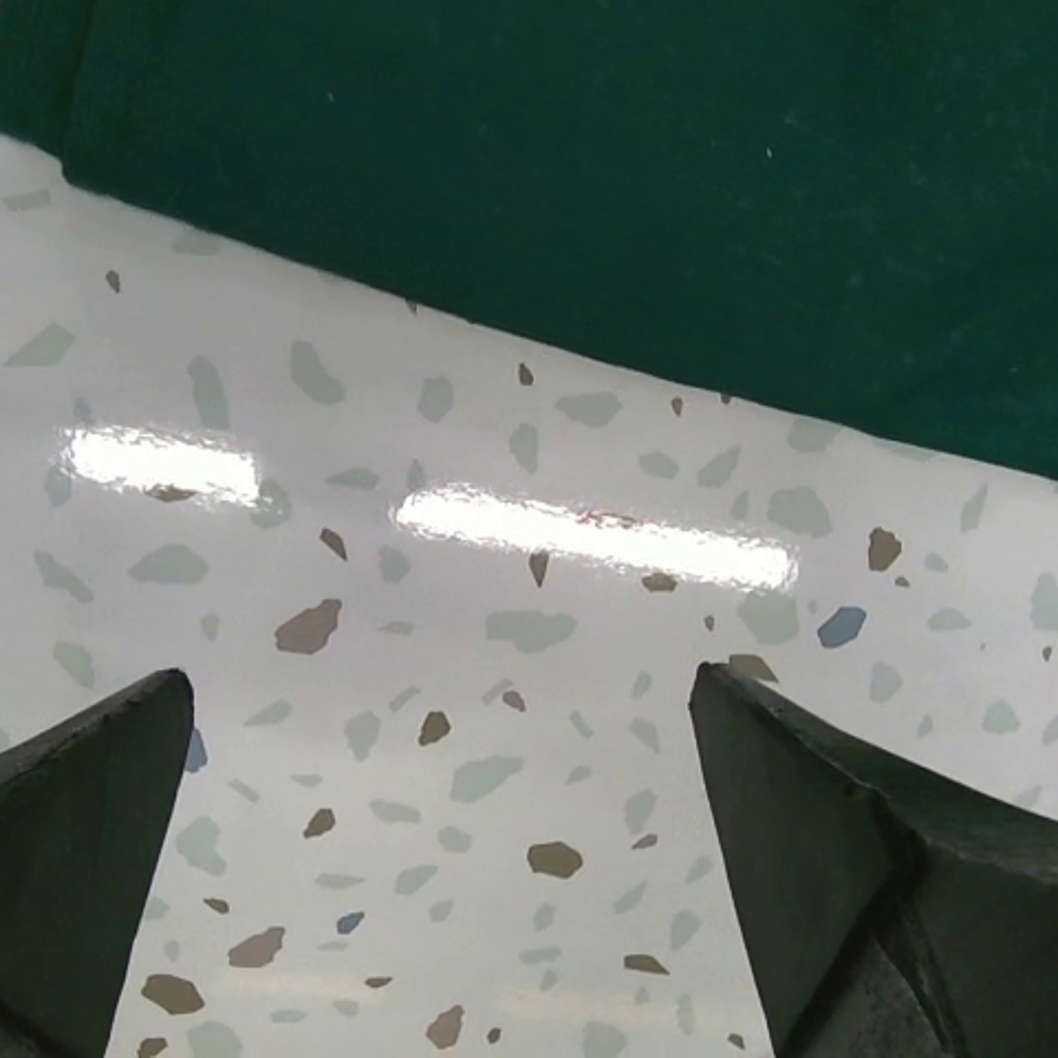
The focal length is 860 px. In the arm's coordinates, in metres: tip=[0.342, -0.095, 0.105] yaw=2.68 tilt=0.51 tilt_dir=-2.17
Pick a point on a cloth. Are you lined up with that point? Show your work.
Cloth: pixel (889, 219)
Where the gripper would land: (430, 513)
Offset right in the picture ≈ 0.118 m
Offset up in the picture ≈ 0.078 m
Picture right, in the arm's axes = (cos(yaw), sin(yaw)) = (cos(2.68), sin(2.68)) = (-0.895, 0.445)
Picture up, in the arm's axes = (-sin(yaw), cos(yaw)) = (-0.445, -0.895)
Move = offset right × picture right + offset up × picture up = 0.118 × (-0.895, 0.445) + 0.078 × (-0.445, -0.895) = (-0.140, -0.017) m
Target = tip + move = (0.342, -0.095) + (-0.140, -0.017) = (0.202, -0.112) m
Distance to move = √((-0.140)² + (-0.017)²) = 0.141 m
Lined up (within 0.02 m)? 0.141 ≥ 0.02, so no
